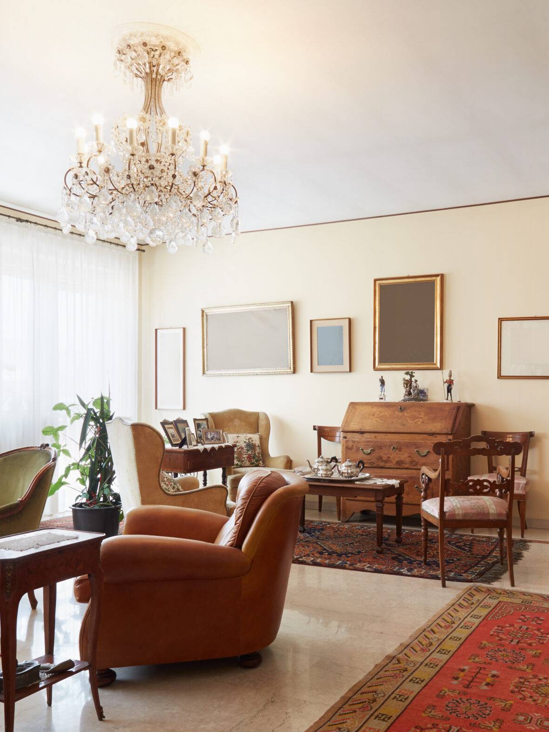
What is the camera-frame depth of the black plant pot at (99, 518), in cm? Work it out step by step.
Edge pixels: (72, 519), (119, 521)
Real size parallel to the image plane: about 37.3 cm
Apparent size = sqrt((119 - 72)^2 + (521 - 519)^2) = 47 px
Focal length: about 680 px
Depth = focal length * real size / apparent size = 680 * 37.3 / 47 = 539.7 cm
